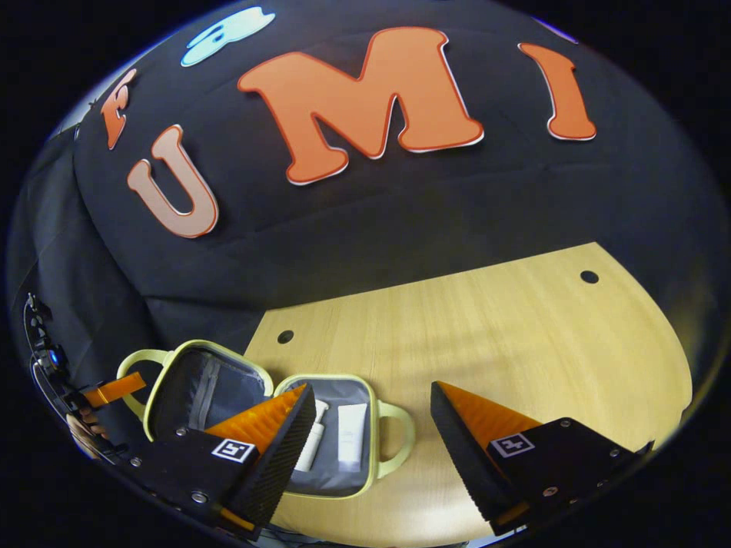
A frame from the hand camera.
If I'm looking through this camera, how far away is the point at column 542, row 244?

About 53.3 cm

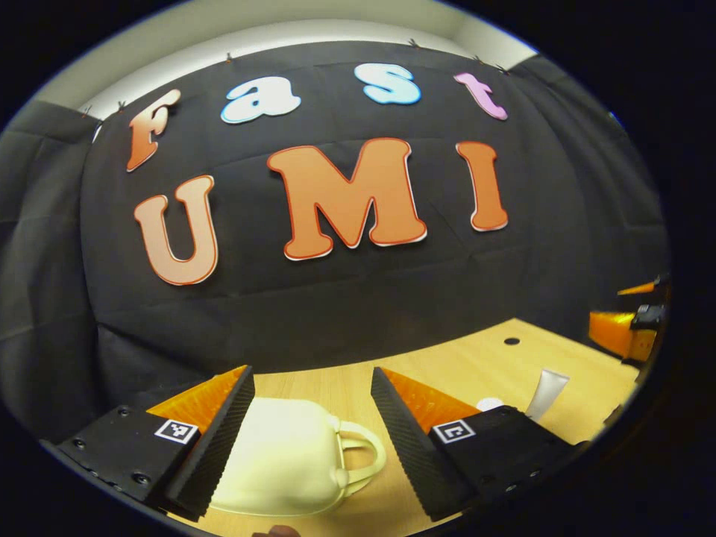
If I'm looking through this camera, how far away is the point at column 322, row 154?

About 56.4 cm

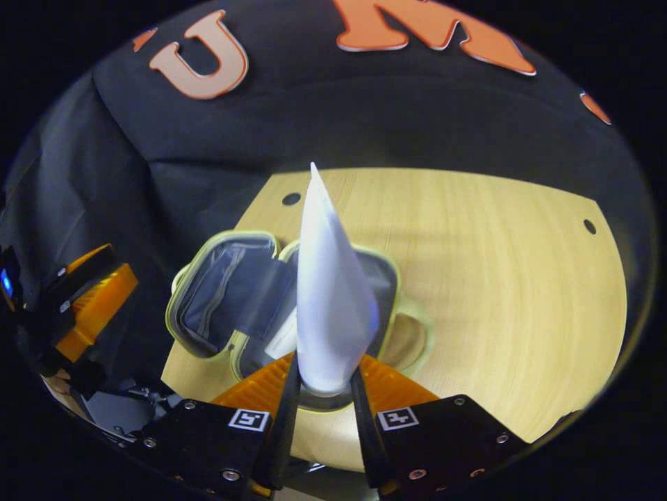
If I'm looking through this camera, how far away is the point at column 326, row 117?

About 41.2 cm

